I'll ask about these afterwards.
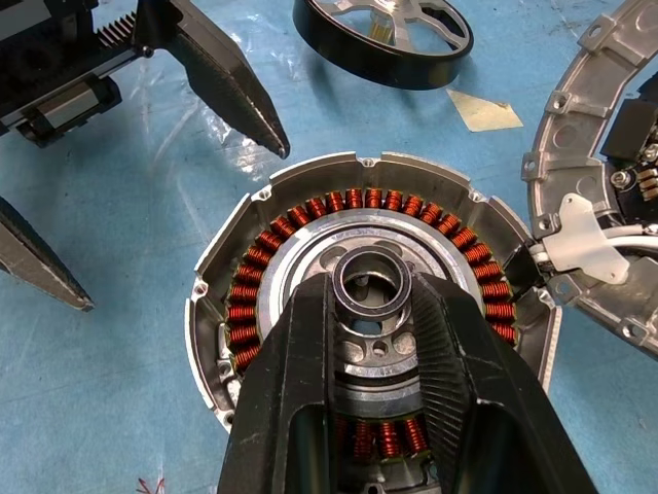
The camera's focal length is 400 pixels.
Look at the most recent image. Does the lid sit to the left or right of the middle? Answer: right
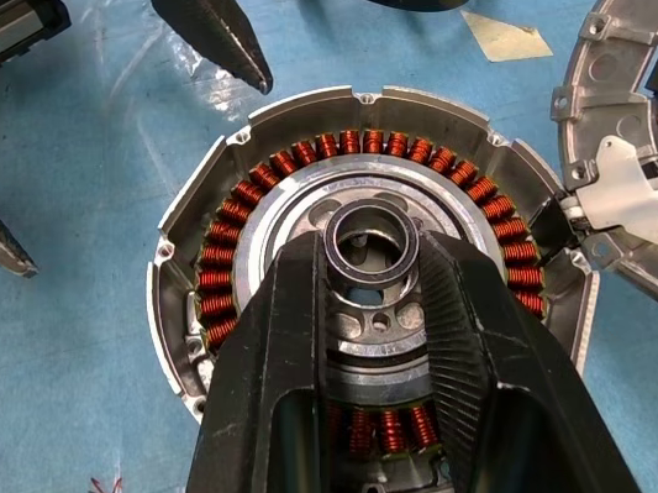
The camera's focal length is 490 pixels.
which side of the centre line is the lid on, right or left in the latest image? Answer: right
